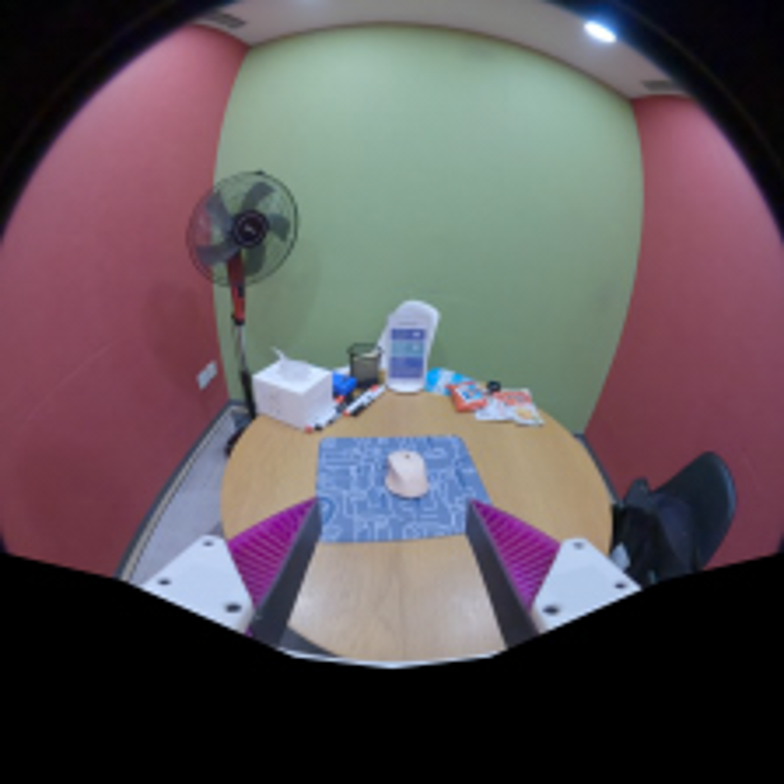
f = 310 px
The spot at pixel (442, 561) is 0.0 cm above the table.
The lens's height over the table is 41.1 cm.
